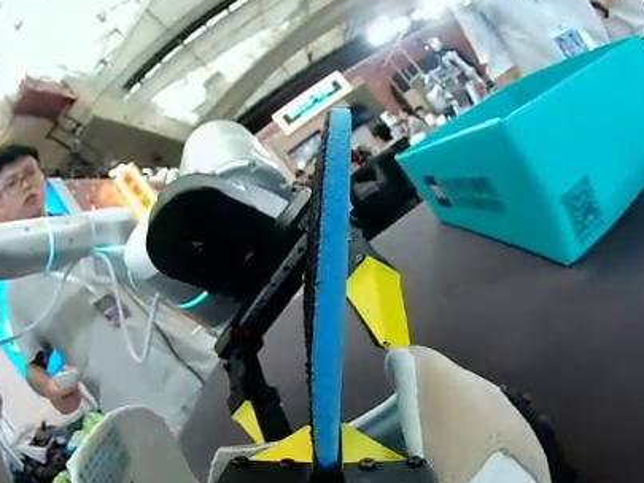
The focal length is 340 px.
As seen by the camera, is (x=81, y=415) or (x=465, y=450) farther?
(x=81, y=415)

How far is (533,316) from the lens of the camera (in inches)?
8.89

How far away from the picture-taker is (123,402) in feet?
2.212

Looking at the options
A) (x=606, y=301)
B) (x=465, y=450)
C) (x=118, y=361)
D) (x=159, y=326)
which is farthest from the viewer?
(x=159, y=326)

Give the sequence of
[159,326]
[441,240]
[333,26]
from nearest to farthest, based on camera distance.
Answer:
1. [441,240]
2. [159,326]
3. [333,26]

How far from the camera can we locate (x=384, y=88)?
659.0cm

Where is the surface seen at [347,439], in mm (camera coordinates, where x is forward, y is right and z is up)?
(89, 8, -60)

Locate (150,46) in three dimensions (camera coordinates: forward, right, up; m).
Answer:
(4.753, -3.039, 3.693)

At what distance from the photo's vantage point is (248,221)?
20.5cm

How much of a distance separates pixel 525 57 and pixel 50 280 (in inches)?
52.45

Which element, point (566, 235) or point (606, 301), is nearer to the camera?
point (606, 301)

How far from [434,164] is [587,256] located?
0.232 metres

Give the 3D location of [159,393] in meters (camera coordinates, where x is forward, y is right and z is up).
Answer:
(0.721, -0.423, -0.371)

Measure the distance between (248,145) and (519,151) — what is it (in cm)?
24.6

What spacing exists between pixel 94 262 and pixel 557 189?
30.93 inches

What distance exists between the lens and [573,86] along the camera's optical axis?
0.210 m

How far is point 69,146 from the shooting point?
4.690 metres

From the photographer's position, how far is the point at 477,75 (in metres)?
3.504

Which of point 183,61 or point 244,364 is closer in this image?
point 244,364

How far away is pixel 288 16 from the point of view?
5.796 metres

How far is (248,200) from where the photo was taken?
20.7 cm

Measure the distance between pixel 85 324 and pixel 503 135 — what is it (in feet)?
3.076

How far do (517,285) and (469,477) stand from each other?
0.251 metres
